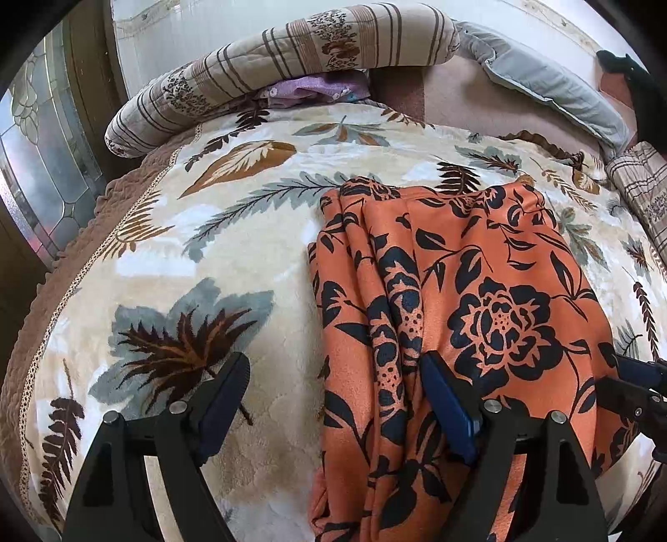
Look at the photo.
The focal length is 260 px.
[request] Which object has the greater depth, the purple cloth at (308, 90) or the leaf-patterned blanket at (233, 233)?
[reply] The purple cloth.
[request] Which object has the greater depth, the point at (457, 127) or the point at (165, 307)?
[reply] The point at (457, 127).
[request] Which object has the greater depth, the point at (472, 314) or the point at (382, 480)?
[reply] The point at (472, 314).
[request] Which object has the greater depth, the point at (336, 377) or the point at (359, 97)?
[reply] The point at (359, 97).
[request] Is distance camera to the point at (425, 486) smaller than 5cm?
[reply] Nope.
